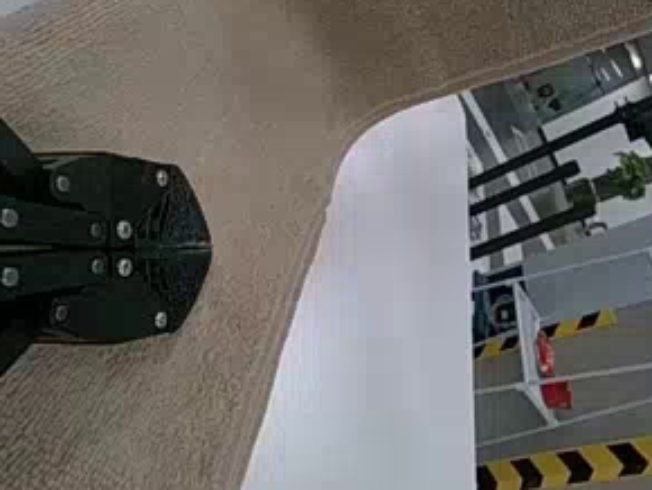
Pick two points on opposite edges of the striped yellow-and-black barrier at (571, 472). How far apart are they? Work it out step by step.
Actual size ≈ 13.1 cm
Endpoints: (569, 449), (573, 485)
Size in pixels = √((573 − 569)² + (485 − 449)²) = 36 px
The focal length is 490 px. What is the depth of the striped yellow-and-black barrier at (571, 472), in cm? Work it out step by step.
Distance from the camera = focal length × actual size / size in pixels = 490 × 13.1 / 36 = 178.3 cm
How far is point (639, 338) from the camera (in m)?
2.049
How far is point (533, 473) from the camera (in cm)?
192.8
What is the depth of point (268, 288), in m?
0.232
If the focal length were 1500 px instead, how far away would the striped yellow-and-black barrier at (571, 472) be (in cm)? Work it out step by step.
Distance from the camera = focal length × actual size / size in pixels = 1500 × 13.1 / 36 = 545.8 cm
